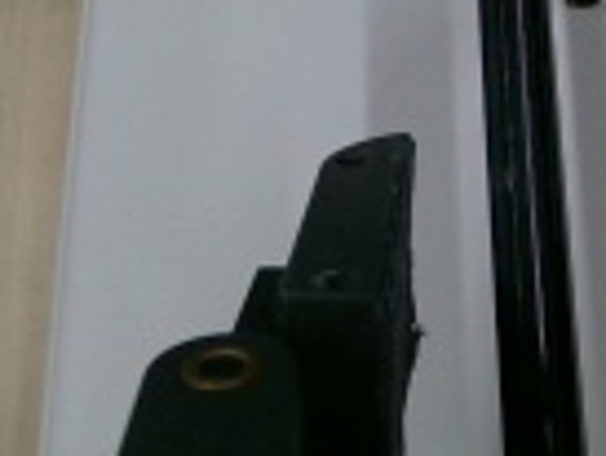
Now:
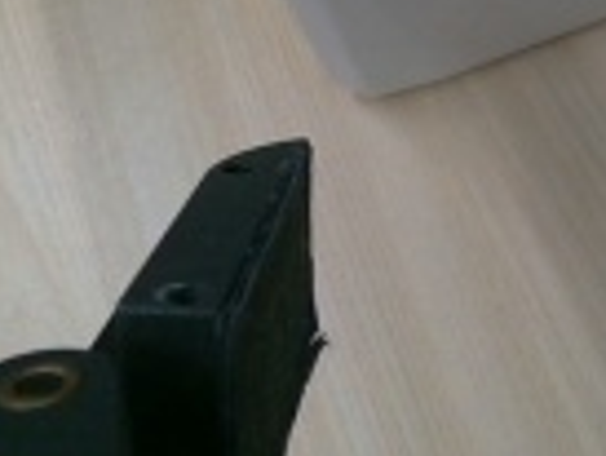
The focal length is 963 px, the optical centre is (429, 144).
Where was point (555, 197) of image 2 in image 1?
out of view
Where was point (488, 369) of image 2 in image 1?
out of view
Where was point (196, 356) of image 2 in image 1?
on the gripper
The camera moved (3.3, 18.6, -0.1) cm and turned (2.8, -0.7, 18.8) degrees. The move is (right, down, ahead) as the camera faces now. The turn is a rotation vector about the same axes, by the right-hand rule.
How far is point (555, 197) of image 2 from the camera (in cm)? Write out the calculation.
In image 1: out of view, so can't triangulate
Depth by eye: about 23.7 cm
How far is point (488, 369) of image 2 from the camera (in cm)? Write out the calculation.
In image 1: out of view, so can't triangulate
Depth by eye: about 22.4 cm
